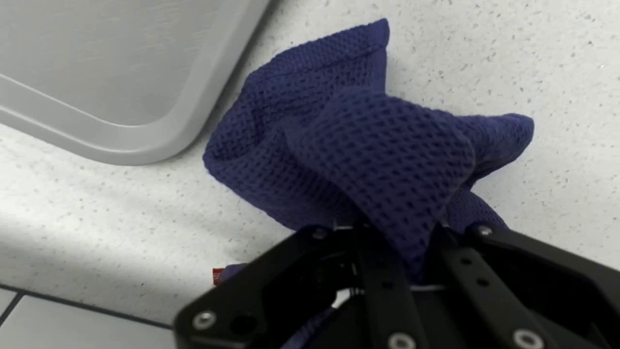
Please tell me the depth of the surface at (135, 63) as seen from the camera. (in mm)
201 mm.
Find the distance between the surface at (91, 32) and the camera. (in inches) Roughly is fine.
7 in.
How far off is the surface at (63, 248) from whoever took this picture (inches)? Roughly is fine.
11 in.
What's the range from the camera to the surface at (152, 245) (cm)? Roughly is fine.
28 cm.
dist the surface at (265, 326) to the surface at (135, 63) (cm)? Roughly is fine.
18 cm.
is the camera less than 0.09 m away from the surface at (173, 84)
No.
